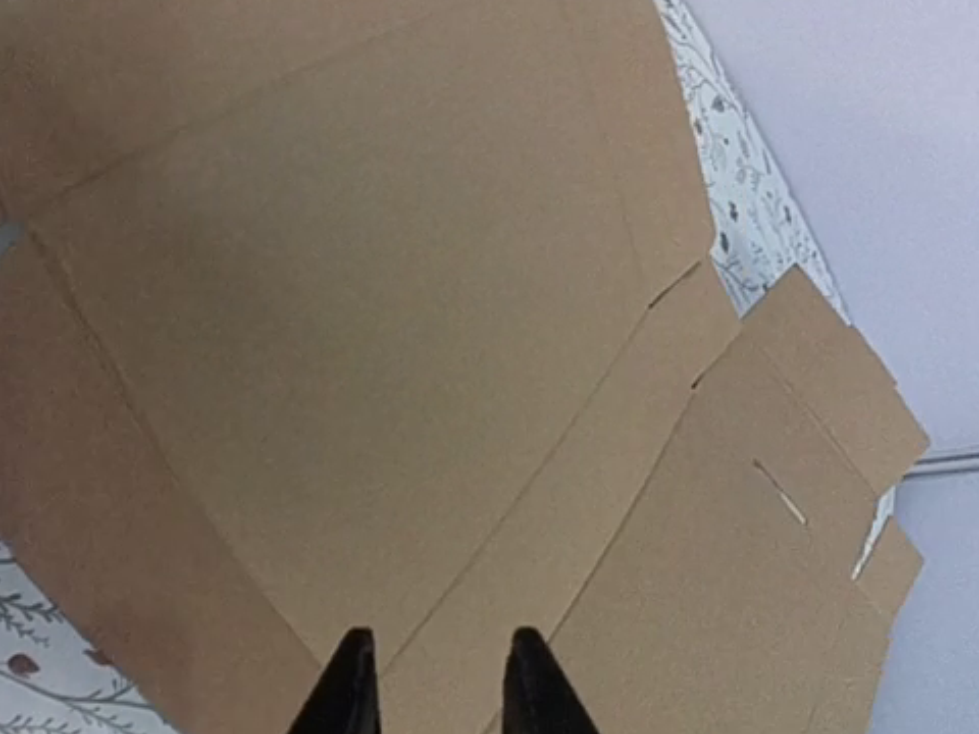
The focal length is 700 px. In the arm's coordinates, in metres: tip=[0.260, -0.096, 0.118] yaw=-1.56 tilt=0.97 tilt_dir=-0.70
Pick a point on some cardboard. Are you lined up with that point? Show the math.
Cardboard: pixel (355, 333)
Where the gripper would land if lowered vertically: (158, 563)
Error right in the image ≈ 0.064 m
Error up in the image ≈ 0.075 m
Image right, in the arm's axes = (cos(yaw), sin(yaw)) = (cos(-1.56), sin(-1.56)) = (0.011, -1.000)
Image up, in the arm's axes = (-sin(yaw), cos(yaw)) = (1.000, 0.011)
Move = error right × image right + error up × image up = 0.064 × (0.011, -1.000) + 0.075 × (1.000, 0.011) = (0.076, -0.063) m
New position = tip + move = (0.260, -0.096) + (0.076, -0.063) = (0.336, -0.159) m
Length of the move = √(0.076² + (-0.063)²) = 0.099 m
Lined up (within 0.02 m)? 0.099 ≥ 0.02, so no
